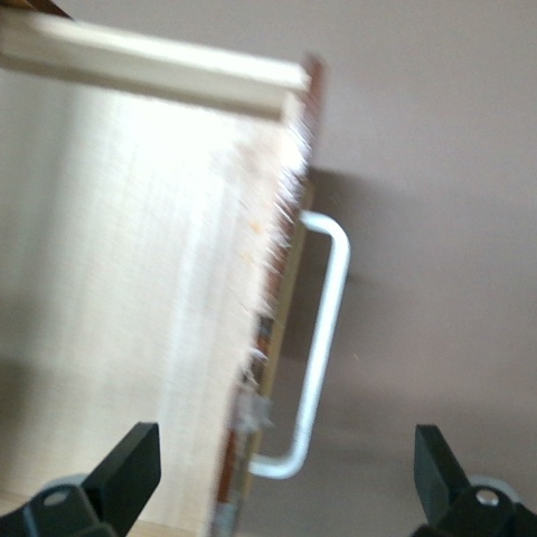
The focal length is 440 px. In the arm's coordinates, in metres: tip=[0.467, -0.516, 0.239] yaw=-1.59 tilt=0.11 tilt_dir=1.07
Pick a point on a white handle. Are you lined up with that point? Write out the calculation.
White handle: pixel (283, 467)
Where the gripper would land: (329, 328)
Error right in the picture ≈ -0.024 m
Error up in the picture ≈ -0.070 m
Picture right, in the arm's axes = (cos(yaw), sin(yaw)) = (cos(-1.59), sin(-1.59)) = (-0.019, -1.000)
Picture up, in the arm's axes = (-sin(yaw), cos(yaw)) = (1.000, -0.019)
Move = error right × picture right + error up × picture up = -0.024 × (-0.019, -1.000) + (-0.070) × (1.000, -0.019) = (-0.070, 0.025) m
Target = tip + move = (0.467, -0.516) + (-0.070, 0.025) = (0.397, -0.491) m
Length of the move = √((-0.070)² + 0.025²) = 0.074 m
Lined up (within 0.02 m)? 0.074 ≥ 0.02, so no
